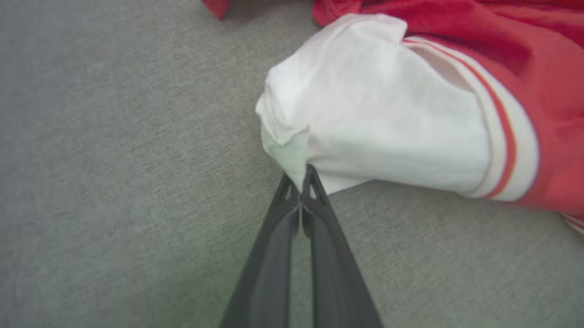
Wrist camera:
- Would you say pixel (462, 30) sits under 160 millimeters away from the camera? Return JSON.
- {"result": true}
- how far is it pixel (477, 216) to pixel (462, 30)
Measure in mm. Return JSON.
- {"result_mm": 101}
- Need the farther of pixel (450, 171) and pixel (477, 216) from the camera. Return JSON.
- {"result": "pixel (477, 216)"}
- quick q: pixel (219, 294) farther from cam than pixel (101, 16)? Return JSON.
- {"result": false}
